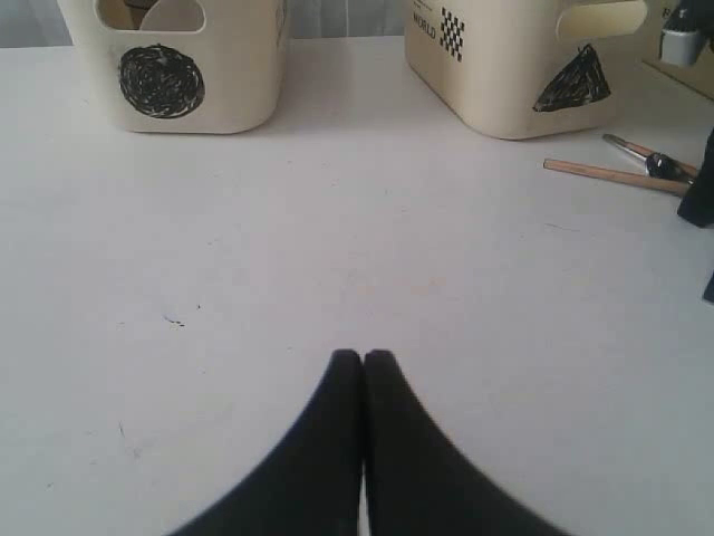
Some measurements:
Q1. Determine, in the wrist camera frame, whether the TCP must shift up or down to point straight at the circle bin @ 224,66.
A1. Direction: up.

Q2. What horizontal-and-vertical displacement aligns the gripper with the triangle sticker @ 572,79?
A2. 0.175 m to the right and 0.038 m up to line up with the triangle sticker @ 572,79.

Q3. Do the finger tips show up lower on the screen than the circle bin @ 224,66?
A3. Yes.

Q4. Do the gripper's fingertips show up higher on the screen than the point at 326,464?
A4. Yes.

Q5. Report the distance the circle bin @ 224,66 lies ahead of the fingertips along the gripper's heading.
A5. About 0.357 m along the axis.

